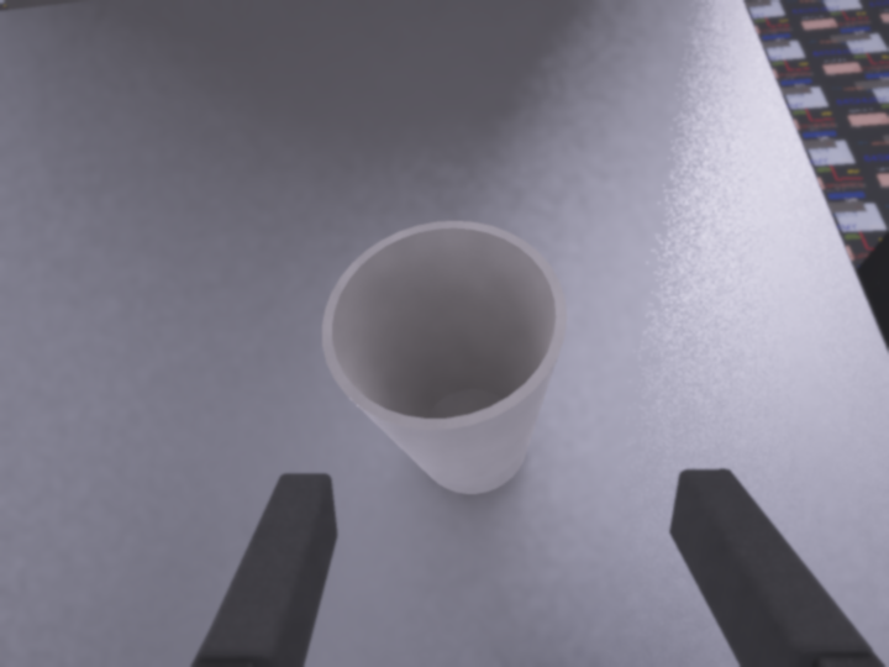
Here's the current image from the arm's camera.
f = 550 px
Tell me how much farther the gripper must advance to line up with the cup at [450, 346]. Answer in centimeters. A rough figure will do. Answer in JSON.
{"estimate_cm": 12}
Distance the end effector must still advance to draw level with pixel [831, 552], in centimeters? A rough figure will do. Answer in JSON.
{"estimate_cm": 7}
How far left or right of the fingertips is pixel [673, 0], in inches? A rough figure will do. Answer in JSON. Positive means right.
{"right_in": 6}
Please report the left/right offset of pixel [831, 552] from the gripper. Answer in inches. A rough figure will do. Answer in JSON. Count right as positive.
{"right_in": 5}
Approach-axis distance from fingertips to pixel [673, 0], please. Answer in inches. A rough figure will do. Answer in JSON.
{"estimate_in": 14}
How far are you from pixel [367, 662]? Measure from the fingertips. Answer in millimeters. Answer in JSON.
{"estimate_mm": 138}
